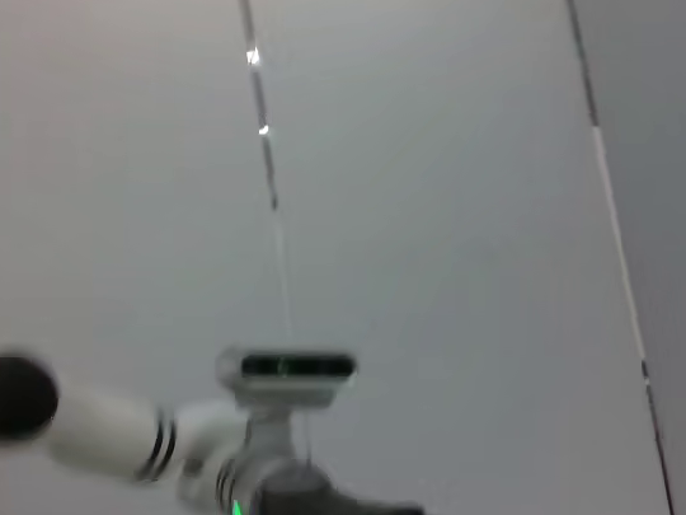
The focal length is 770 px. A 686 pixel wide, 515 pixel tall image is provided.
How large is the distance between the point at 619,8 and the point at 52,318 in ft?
2.40

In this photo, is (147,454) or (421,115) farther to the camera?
(421,115)

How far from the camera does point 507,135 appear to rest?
0.94 metres

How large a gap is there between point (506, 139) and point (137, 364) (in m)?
0.51

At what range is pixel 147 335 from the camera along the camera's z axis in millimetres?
852

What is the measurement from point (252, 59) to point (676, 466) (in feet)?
2.25

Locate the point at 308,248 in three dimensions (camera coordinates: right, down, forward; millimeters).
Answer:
(-40, -10, 889)

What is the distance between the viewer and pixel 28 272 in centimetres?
84.5

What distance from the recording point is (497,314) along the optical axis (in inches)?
35.90

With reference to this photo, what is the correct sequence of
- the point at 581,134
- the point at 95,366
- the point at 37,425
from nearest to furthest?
the point at 37,425 → the point at 95,366 → the point at 581,134

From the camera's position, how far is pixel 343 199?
2.961ft

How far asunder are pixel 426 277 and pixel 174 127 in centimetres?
33.9

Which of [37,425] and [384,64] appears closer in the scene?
[37,425]

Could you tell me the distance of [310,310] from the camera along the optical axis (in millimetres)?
880

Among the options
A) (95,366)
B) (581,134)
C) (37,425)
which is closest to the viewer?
(37,425)

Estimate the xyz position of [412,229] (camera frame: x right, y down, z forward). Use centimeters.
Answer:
(8.2, -3.3, 91.0)

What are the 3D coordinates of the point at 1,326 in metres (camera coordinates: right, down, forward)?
(-0.366, 0.074, 0.835)

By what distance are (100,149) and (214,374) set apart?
28.3 cm

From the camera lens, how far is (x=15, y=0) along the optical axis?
87.7 centimetres

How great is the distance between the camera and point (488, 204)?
0.93m

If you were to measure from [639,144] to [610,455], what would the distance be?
1.202 feet

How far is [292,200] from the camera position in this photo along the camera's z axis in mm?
893

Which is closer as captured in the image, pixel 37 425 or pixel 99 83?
pixel 37 425
